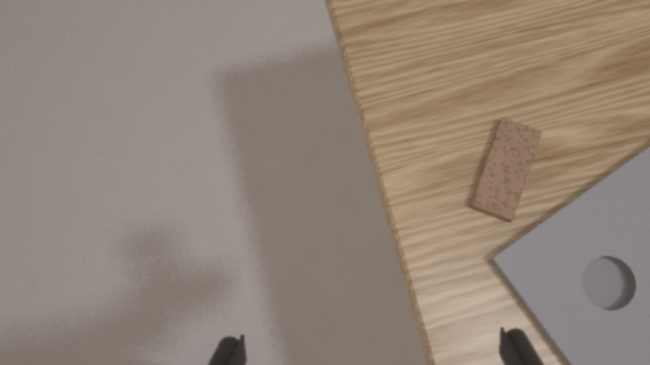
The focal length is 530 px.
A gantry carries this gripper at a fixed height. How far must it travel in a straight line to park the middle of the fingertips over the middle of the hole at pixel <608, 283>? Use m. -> 0.15 m.
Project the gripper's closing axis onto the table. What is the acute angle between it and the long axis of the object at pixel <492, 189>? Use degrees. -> 68 deg.
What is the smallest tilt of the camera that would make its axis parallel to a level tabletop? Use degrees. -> 75 deg.
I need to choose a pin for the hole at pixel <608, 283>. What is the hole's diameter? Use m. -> 0.03 m.
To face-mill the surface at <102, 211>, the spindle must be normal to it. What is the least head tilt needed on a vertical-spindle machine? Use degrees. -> 0 deg.
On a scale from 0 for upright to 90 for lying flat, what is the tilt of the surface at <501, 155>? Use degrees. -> 90 deg.
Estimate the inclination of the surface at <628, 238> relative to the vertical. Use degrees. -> 90 deg.
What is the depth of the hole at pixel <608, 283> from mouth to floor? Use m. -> 0.01 m.
